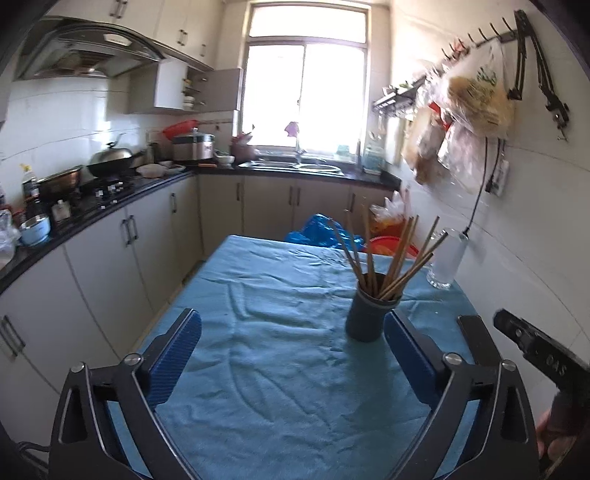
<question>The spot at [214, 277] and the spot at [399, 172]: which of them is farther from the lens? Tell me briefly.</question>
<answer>The spot at [399, 172] lies farther out.</answer>
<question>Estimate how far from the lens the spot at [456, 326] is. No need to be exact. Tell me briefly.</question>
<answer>It's 392 mm away.</answer>
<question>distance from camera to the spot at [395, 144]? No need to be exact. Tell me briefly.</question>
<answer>1397 mm, roughly.</answer>
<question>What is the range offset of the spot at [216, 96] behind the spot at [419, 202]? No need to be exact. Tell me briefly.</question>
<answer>The spot at [216, 96] sits 594 mm further back.</answer>
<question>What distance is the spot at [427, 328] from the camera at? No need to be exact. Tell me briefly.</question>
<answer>391 mm, roughly.</answer>
